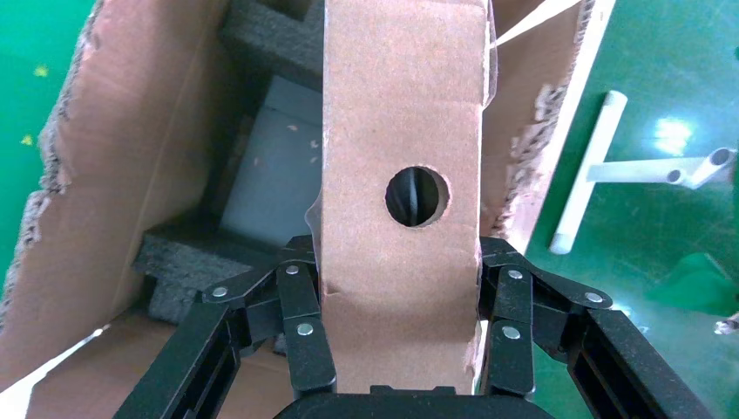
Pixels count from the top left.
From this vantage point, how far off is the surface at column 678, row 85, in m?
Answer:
1.195 m
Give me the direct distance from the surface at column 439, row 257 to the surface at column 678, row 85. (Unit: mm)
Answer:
1497 mm
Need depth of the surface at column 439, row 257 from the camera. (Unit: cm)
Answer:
11.9 cm
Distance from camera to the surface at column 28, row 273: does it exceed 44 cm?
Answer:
Nope
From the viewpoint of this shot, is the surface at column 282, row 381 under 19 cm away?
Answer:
Nope
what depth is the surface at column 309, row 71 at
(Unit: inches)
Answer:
15.7 in
